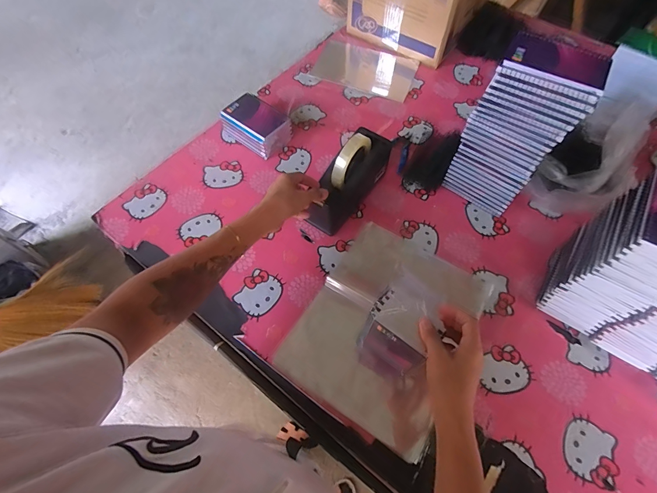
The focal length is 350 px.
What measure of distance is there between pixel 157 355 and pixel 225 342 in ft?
3.278

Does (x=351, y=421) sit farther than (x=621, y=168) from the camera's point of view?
No

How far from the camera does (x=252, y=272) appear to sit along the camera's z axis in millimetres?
640

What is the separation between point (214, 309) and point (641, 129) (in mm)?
838

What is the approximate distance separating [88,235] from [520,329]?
74.31 inches

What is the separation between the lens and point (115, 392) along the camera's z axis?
1.004 ft

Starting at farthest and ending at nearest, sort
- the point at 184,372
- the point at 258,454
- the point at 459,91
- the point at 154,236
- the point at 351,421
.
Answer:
1. the point at 184,372
2. the point at 459,91
3. the point at 154,236
4. the point at 351,421
5. the point at 258,454

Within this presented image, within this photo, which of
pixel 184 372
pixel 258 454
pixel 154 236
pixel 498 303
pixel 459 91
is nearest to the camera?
pixel 258 454

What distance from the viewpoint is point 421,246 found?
0.669m

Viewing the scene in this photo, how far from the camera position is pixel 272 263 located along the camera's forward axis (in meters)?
0.648

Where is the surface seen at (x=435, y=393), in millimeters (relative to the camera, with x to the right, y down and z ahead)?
(120, 165, 393)

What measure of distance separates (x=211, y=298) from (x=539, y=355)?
0.555 meters

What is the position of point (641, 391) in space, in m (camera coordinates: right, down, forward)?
(0.489, 0.227, 0.547)

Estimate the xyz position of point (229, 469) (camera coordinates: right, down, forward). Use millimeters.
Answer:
(-71, 161, 252)

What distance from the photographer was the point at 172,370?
1.413 m

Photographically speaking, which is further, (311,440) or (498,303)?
(498,303)

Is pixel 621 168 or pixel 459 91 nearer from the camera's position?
pixel 621 168

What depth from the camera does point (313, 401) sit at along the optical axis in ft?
1.761

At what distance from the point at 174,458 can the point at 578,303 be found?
1.913ft

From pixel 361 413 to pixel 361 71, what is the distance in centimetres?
86.5

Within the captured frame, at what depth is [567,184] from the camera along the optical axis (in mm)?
670

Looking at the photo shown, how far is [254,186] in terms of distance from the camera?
2.448ft

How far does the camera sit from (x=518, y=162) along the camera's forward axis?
591mm
